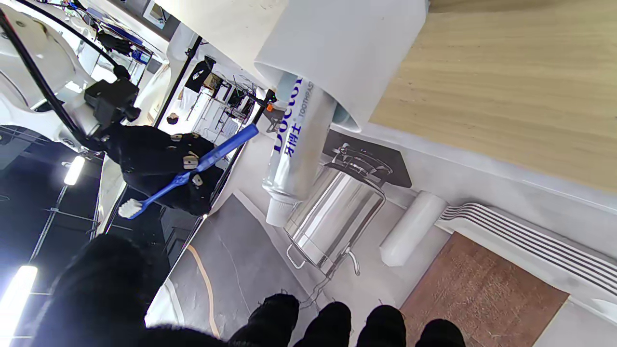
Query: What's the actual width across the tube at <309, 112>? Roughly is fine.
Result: 3 centimeters
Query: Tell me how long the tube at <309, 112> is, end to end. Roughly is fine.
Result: 10 centimeters
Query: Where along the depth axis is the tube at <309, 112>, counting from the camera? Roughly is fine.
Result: 17 centimeters
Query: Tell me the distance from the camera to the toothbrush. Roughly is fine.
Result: 32 centimeters
